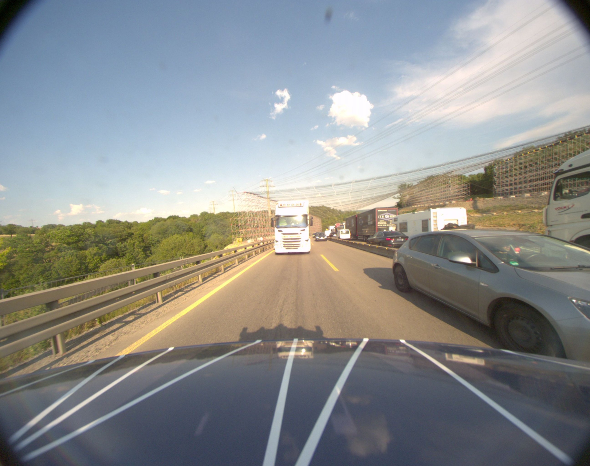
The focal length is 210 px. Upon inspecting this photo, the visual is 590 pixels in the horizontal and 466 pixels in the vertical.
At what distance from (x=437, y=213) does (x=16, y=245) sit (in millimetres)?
112208

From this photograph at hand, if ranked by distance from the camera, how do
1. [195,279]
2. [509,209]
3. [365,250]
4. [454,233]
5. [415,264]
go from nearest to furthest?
[415,264] < [195,279] < [454,233] < [365,250] < [509,209]

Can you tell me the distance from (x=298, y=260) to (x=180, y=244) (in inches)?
2073

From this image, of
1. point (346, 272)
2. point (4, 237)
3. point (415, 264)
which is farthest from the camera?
point (4, 237)

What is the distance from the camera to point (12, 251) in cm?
6338

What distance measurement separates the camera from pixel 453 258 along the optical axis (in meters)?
4.76

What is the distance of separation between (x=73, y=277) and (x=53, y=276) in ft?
18.6

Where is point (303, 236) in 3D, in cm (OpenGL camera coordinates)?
(56, -5, -1483)

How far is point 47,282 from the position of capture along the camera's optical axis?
63689 mm

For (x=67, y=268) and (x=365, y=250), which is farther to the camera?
(x=67, y=268)

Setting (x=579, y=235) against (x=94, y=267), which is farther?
(x=94, y=267)

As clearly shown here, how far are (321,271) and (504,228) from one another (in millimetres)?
84160

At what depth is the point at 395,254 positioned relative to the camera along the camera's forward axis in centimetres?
526

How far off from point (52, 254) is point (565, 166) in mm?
110395

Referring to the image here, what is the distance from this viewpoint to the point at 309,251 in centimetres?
1767

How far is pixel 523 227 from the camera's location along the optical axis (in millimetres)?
60269

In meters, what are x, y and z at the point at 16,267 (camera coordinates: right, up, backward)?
(-82.84, -9.57, -61.38)

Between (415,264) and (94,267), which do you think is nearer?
(415,264)

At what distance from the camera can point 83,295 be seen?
10.3 ft

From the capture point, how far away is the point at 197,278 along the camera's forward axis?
19.7ft

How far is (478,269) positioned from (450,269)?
370mm

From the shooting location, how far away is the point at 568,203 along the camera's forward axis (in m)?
6.34

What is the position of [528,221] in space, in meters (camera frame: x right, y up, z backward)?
(68.53, 3.98, -61.02)
